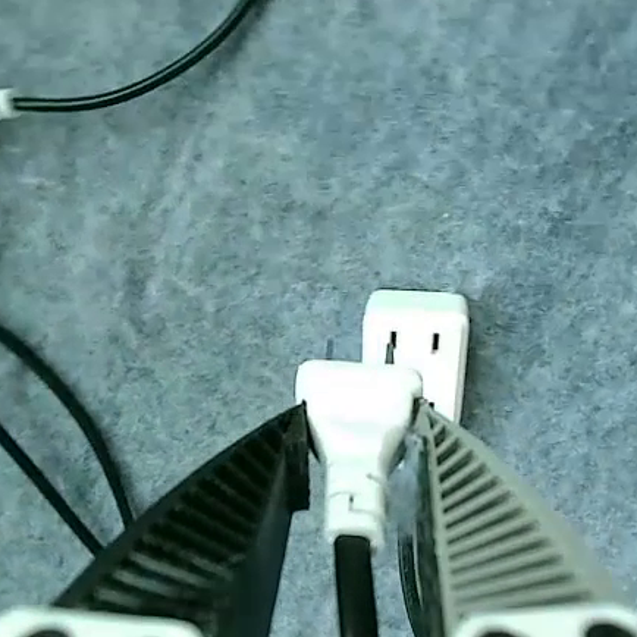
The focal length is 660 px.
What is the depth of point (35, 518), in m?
0.242
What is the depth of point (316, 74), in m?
0.179
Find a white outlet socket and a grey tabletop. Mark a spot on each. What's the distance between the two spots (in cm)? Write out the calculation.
White outlet socket: at (416, 344), depth ~ 18.6 cm
Grey tabletop: at (617, 203), depth ~ 18.8 cm
Offset across the image ~ 6.9 cm
Depth offset = 18.8 - 18.6 = 0.2 cm
Total distance = sqrt(offset across the image**2 + depth offset**2) = sqrt(6.9**2 + 0.2**2) = 6.9 cm
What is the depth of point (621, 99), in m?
0.178
